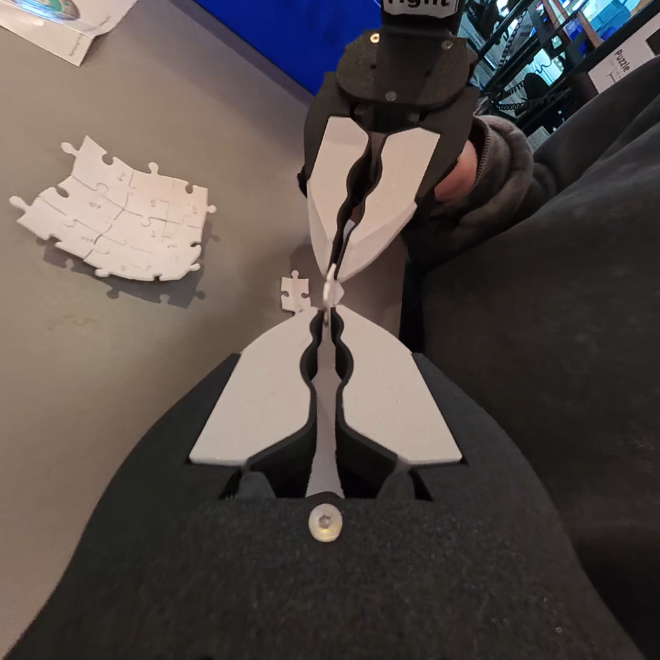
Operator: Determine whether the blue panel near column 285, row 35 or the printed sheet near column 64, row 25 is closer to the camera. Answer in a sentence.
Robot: Between the blue panel near column 285, row 35 and the printed sheet near column 64, row 25, the lens is nearest to the printed sheet.
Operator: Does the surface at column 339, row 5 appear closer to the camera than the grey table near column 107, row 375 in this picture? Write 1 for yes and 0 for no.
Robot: 0
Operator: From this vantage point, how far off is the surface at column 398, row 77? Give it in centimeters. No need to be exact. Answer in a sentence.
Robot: The surface at column 398, row 77 lies at roughly 15 cm from the camera.
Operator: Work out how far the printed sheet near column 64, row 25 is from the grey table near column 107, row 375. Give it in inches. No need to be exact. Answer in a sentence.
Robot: A straight line from the printed sheet near column 64, row 25 to the grey table near column 107, row 375 would be 10 in long.
